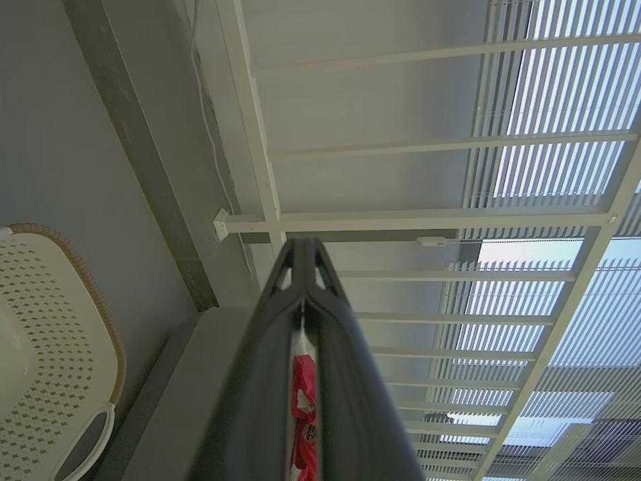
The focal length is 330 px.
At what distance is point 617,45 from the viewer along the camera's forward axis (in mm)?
688

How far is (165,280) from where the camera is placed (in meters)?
0.776

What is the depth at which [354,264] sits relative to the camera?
120.9 centimetres

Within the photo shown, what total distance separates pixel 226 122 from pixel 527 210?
855 mm

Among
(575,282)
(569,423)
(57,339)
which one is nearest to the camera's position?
(57,339)

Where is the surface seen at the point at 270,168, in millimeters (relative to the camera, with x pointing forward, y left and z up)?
(813, 127, 182)

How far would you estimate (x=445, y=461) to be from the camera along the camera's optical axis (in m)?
1.832

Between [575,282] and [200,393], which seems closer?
[200,393]

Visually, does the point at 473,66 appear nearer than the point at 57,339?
No

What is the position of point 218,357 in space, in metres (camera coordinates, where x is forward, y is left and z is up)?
(0.651, 0.207, -0.237)

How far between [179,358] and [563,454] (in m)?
2.196

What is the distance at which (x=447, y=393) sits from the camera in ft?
4.786

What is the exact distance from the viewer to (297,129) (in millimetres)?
987

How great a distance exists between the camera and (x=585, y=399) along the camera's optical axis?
59.19 inches

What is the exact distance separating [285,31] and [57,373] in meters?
0.888

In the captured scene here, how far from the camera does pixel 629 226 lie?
3.203ft

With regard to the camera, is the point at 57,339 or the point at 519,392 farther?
the point at 519,392

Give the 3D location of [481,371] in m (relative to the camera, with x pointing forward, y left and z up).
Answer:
(1.320, -0.616, -0.503)

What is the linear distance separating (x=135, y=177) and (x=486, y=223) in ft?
2.710

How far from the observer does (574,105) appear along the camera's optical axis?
30.20 inches

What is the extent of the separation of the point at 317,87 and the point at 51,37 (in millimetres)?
622

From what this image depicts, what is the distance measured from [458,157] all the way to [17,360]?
1.097 metres

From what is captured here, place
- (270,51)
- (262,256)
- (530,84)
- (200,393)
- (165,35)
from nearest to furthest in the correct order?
(200,393)
(165,35)
(530,84)
(270,51)
(262,256)
